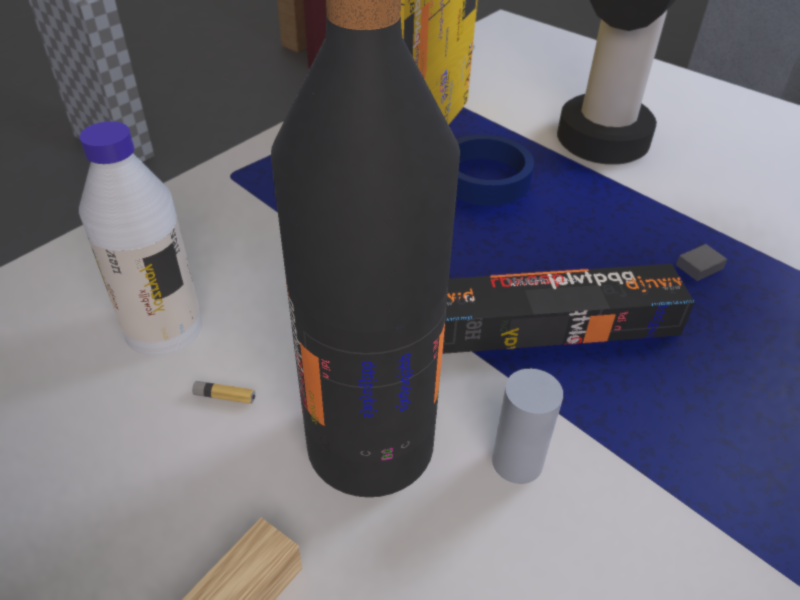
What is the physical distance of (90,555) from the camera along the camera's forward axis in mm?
427

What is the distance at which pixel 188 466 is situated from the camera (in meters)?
0.47

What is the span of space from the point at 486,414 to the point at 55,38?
193.0 cm

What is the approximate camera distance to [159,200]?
0.47m

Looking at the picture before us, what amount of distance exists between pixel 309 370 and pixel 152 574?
0.521ft

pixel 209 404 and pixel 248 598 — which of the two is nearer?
pixel 248 598

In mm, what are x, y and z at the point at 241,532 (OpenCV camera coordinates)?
(-98, 144, 440)

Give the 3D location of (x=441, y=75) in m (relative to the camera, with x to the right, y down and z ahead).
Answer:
(0.043, -0.232, 0.731)

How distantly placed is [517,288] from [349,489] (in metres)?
0.20

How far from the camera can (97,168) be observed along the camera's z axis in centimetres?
44.9

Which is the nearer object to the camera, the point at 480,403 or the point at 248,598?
the point at 248,598

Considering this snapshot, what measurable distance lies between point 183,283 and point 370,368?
213 mm

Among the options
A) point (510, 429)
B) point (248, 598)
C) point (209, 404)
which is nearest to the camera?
point (248, 598)

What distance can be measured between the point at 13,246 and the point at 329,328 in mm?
1768

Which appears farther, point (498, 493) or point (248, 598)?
point (498, 493)

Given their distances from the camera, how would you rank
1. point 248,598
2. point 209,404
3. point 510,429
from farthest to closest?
point 209,404, point 510,429, point 248,598

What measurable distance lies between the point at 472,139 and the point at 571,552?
1.450 feet

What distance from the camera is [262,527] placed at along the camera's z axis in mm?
411

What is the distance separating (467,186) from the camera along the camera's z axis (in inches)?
26.92

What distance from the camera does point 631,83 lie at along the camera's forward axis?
0.71 m

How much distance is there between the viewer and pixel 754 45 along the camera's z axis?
1972 mm

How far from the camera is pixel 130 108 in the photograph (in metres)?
2.00

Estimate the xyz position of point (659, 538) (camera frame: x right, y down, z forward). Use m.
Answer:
(0.162, 0.149, 0.442)
